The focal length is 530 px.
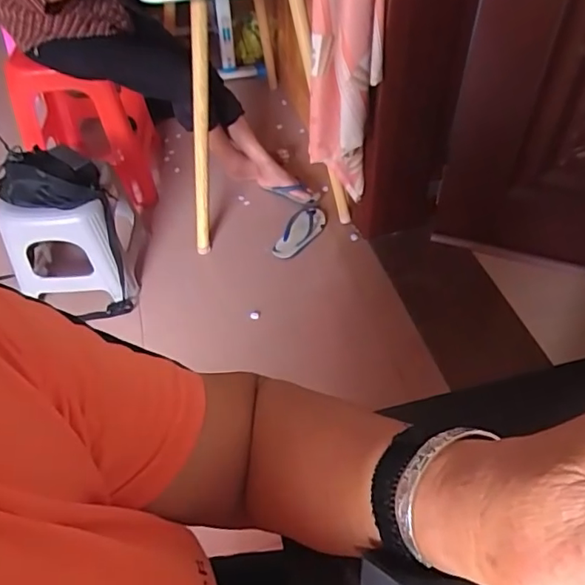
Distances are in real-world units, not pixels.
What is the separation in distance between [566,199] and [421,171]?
40.3cm

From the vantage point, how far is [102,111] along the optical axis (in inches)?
57.65

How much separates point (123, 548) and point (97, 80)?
1.365 metres

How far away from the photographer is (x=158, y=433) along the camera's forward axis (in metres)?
0.272

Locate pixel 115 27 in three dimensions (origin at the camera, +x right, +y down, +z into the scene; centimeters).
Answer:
(-45.6, -68.5, 137.5)

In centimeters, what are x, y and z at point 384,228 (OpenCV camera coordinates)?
(30.1, -21.1, 171.8)

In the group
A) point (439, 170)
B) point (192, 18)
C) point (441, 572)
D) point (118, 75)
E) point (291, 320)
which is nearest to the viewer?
point (441, 572)

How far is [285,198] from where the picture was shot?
1.790m

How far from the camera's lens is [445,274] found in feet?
5.340

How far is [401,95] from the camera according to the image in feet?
4.334

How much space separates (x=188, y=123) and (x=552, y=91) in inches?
38.83

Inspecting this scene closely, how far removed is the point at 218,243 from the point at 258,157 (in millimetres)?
324

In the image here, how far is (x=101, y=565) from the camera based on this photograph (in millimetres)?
231

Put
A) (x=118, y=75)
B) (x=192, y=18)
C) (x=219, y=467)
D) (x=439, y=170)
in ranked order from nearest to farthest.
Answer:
(x=219, y=467) → (x=192, y=18) → (x=118, y=75) → (x=439, y=170)

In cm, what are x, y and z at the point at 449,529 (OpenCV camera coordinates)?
(5.4, 8.1, 18.3)

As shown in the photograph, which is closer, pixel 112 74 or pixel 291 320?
pixel 112 74

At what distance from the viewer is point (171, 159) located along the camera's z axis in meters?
1.962

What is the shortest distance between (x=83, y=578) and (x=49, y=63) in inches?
55.86

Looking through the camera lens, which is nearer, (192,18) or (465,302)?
(192,18)

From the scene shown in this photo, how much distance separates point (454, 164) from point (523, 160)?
7.50 inches

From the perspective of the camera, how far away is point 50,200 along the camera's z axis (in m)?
1.266

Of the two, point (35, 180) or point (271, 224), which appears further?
point (271, 224)

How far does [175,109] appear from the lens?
1.558 m
